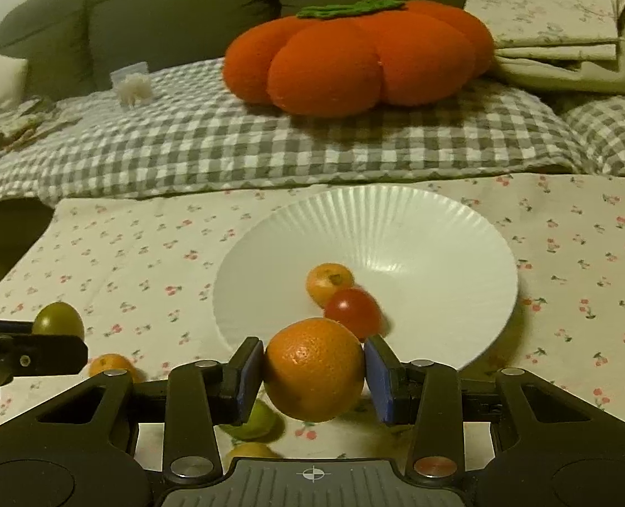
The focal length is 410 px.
Operator: Compare the depth of the spot at pixel (464, 68) and the spot at pixel (150, 362). Which is farther?
[A] the spot at pixel (464, 68)
[B] the spot at pixel (150, 362)
Robot: [A] the spot at pixel (464, 68)
Operator: How much more depth does the spot at pixel (279, 336) have than the spot at pixel (291, 468)?
[A] 2 cm
[B] 16 cm
[C] 4 cm
[D] 8 cm
Robot: [D] 8 cm
Operator: How far away from the viewer does the spot at pixel (399, 299) sit?
[A] 83 cm
[B] 30 cm
[C] 50 cm
Robot: [B] 30 cm
Operator: Depth estimate for the spot at pixel (350, 135), please.
[A] 25 cm
[B] 45 cm
Robot: [B] 45 cm
